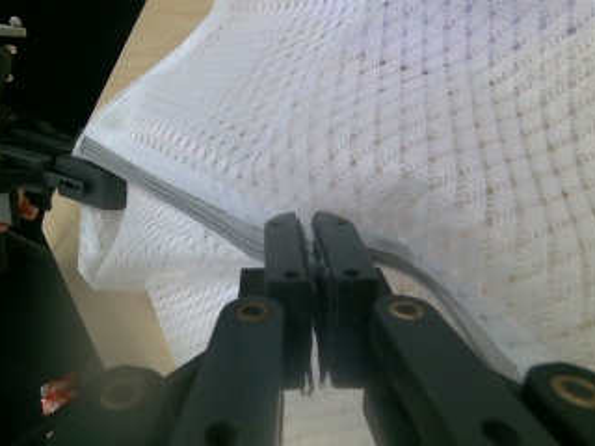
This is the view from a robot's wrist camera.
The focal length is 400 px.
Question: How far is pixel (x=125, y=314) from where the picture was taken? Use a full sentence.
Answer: The camera sees pixel (x=125, y=314) at a depth of 25.7 cm.

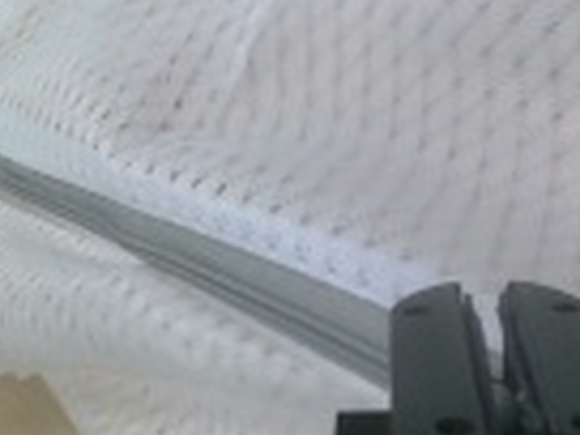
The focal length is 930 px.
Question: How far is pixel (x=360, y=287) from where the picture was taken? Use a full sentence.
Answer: The camera sees pixel (x=360, y=287) at a depth of 13.7 cm.

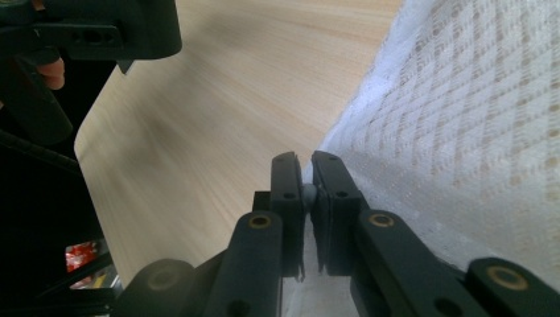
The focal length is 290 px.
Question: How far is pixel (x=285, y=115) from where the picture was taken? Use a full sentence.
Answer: The camera sees pixel (x=285, y=115) at a depth of 14.1 cm.

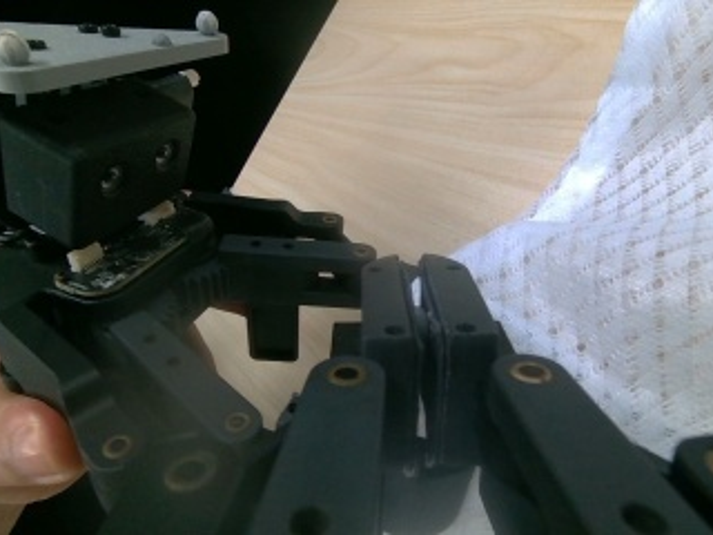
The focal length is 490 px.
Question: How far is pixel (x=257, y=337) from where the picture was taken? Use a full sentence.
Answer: The camera sees pixel (x=257, y=337) at a depth of 17.1 cm.

